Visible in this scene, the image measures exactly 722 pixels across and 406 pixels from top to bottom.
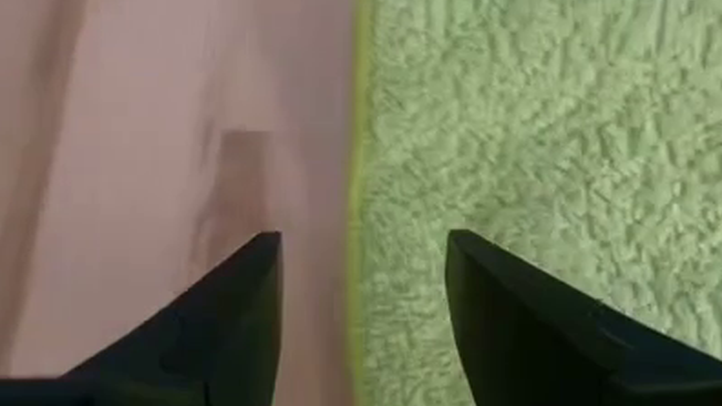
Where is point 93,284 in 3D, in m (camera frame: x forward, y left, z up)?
(0.136, 0.063, -0.019)

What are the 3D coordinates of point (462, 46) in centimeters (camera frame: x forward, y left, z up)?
(14.3, -2.4, 3.8)

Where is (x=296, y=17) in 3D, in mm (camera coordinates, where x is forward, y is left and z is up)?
(146, 17, 47)

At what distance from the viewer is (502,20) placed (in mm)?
144

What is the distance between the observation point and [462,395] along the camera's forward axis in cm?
12.9

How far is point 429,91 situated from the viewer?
14.1cm

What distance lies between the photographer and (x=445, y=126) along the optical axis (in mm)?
139

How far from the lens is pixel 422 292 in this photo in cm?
13.3

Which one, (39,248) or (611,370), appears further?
(39,248)

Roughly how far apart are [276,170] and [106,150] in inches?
1.72

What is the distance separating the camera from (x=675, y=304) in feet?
0.428

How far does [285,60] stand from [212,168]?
3.2 centimetres

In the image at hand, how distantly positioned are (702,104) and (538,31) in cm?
3.9

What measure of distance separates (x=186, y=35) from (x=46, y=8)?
0.138 feet

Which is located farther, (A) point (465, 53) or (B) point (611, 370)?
(A) point (465, 53)

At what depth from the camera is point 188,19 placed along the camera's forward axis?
148 millimetres

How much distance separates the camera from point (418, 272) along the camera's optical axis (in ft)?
0.439

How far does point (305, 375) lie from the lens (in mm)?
131

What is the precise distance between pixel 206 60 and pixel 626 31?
0.101m

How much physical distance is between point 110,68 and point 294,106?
0.050m

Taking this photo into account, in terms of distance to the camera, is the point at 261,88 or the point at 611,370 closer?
the point at 611,370
